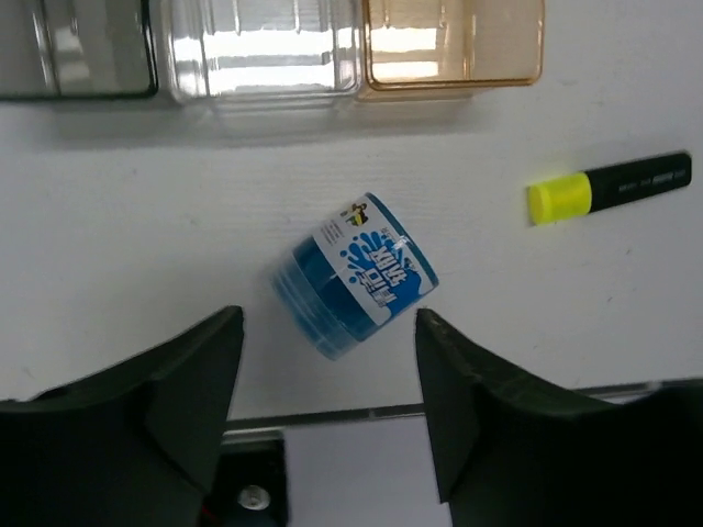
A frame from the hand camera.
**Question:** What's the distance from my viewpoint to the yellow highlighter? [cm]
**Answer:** 26.0cm

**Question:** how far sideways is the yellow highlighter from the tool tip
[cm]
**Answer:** right: 15.5cm

